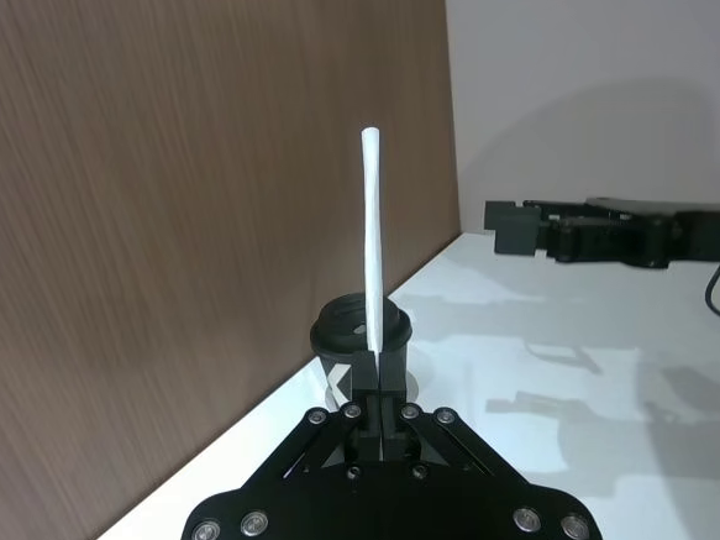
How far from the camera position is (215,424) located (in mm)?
474

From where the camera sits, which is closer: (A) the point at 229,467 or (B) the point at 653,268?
(B) the point at 653,268

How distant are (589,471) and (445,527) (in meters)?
0.338

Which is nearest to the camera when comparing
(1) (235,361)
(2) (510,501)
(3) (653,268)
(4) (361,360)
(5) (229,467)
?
(2) (510,501)

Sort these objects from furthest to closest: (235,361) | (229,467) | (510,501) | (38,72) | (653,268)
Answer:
(235,361) > (229,467) > (38,72) > (653,268) > (510,501)

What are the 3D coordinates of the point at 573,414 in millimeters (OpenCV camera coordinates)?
(194, 131, 442)

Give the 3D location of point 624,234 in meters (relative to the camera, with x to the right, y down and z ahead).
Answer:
(0.119, -0.016, 0.217)

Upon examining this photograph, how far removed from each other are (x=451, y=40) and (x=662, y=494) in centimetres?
64.1

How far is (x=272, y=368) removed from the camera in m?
0.527

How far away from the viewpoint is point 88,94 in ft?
1.096

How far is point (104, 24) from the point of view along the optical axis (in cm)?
33.5

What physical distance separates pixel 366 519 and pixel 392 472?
0.015m

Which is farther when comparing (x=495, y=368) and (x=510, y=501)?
(x=495, y=368)

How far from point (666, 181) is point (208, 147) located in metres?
0.603

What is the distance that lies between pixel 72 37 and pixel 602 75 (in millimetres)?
621

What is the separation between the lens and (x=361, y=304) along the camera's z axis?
1.473 feet

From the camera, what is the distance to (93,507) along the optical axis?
384 mm

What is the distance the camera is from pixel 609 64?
0.635 m

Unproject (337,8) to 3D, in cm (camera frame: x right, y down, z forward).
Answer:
(-2.4, -28.6, 52.4)

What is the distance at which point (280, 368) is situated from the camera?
0.538 metres

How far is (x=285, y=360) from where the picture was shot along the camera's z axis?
0.544 metres

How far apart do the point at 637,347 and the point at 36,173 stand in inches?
22.36

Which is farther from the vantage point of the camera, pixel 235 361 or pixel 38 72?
pixel 235 361
